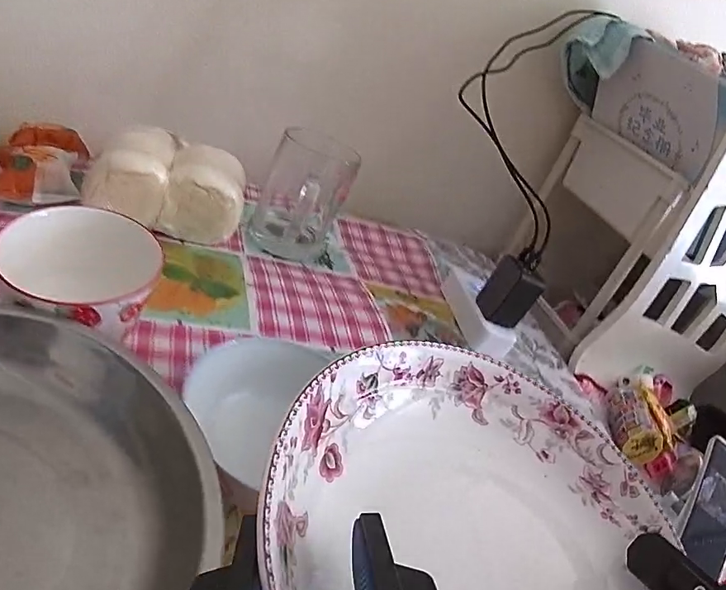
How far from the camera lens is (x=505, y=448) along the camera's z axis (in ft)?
0.629

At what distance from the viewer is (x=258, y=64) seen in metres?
0.563

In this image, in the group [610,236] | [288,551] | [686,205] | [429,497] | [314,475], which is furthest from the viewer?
[610,236]

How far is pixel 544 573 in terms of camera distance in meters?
0.158

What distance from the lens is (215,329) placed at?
0.363 metres

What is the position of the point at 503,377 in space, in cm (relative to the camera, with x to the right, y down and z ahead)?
(5.7, 3.1, 19.7)

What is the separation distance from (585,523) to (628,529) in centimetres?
2.0

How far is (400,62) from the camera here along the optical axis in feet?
2.002

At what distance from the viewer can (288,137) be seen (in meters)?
0.452

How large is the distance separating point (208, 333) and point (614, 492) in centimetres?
28.4

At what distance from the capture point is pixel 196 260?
1.367 feet

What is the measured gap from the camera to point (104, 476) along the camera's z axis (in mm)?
199

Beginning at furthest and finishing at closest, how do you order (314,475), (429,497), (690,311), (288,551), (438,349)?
1. (690,311)
2. (438,349)
3. (429,497)
4. (314,475)
5. (288,551)

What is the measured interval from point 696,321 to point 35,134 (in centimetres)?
89.7

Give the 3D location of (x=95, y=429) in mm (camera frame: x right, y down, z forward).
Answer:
(-129, 61, 214)

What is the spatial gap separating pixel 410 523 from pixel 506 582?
0.144 feet

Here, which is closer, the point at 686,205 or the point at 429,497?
the point at 429,497

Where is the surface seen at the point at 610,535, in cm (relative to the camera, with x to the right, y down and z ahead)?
(10.5, 9.2, 17.4)

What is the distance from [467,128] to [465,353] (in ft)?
1.888

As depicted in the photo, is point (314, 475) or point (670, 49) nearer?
point (314, 475)

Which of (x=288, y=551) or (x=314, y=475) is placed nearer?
(x=288, y=551)

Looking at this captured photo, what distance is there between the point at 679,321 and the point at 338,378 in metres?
0.703

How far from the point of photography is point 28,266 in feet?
0.899
